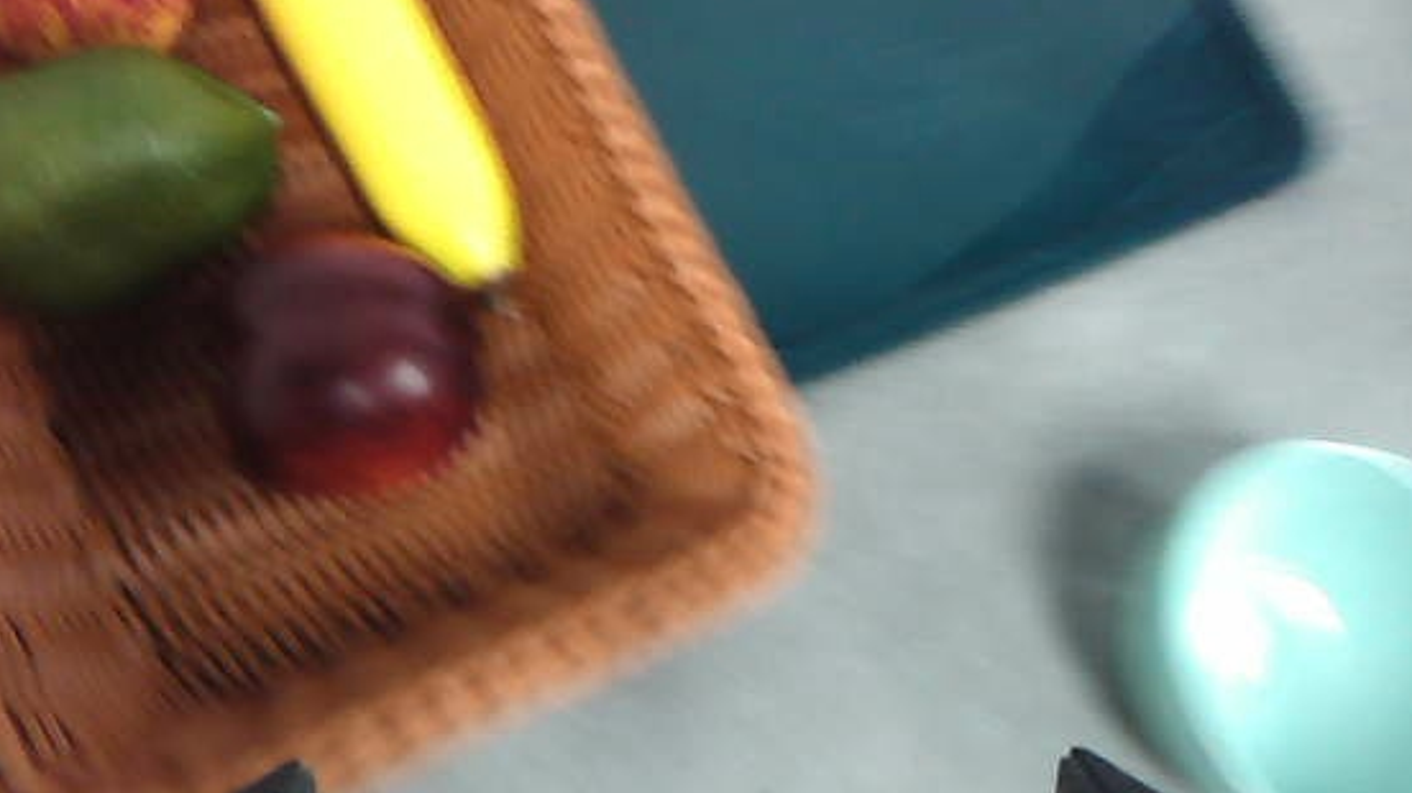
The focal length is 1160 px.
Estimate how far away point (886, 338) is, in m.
0.37
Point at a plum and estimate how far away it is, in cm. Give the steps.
Position in the image: (351, 367)
Opposite edges: (353, 236), (353, 489)
Size in pixels = 489 - 236 = 253 px
Physical size: about 6.0 cm
Distance from the camera = focal length * physical size / size in pixels = 1160 * 6.0 / 253 = 27.5 cm
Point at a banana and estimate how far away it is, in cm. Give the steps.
Position in the image: (369, 72)
Opposite edges: (316, 109), (443, 37)
Size in pixels = sqrt((443 - 316)^2 + (109 - 37)^2) = 146 px
Physical size: about 4.0 cm
Distance from the camera = focal length * physical size / size in pixels = 1160 * 4.0 / 146 = 31.8 cm
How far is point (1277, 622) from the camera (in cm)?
38.0
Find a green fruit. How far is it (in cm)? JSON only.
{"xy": [90, 170], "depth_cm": 27.2}
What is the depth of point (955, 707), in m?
0.35
